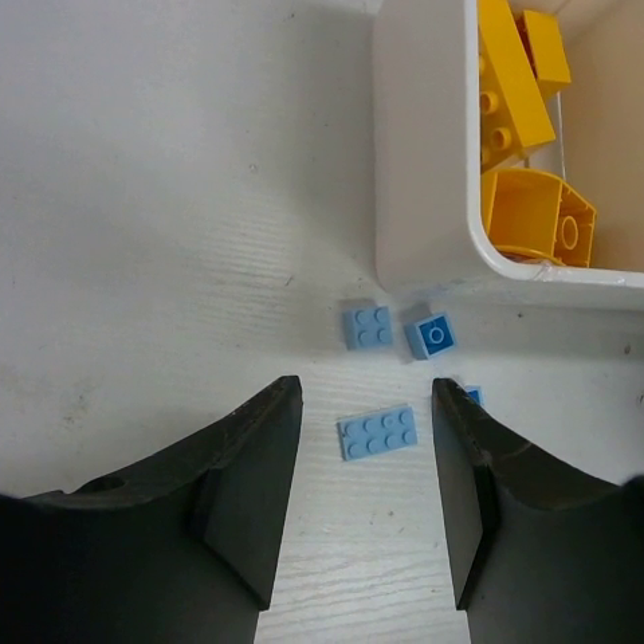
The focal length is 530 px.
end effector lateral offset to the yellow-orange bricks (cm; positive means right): 6
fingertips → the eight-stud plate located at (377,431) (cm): 7
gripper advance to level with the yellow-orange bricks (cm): 13
